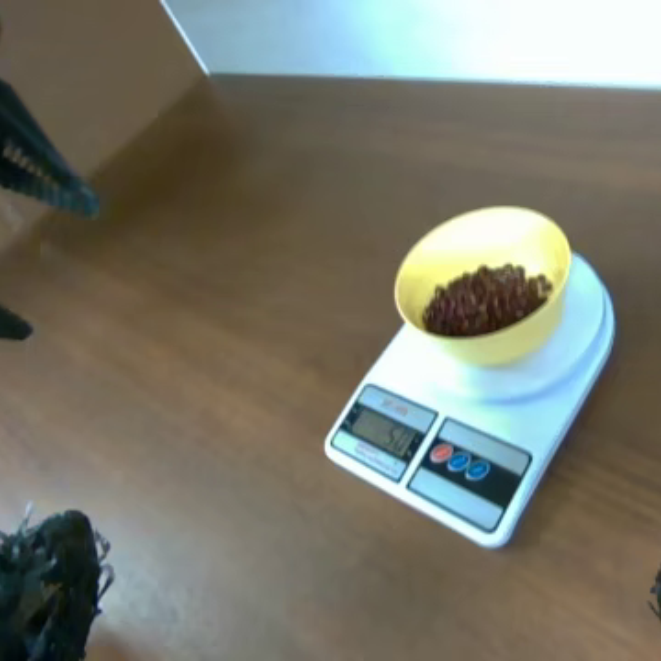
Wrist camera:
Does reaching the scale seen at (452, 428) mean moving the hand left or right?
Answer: right
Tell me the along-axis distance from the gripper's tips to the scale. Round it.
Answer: approx. 27 cm
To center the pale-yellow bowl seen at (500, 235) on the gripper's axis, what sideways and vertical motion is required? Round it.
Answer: 8 cm to the right, 5 cm down
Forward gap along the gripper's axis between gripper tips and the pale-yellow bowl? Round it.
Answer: approx. 35 cm
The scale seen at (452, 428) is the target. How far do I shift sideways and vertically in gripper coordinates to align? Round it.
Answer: 4 cm to the right, 16 cm down
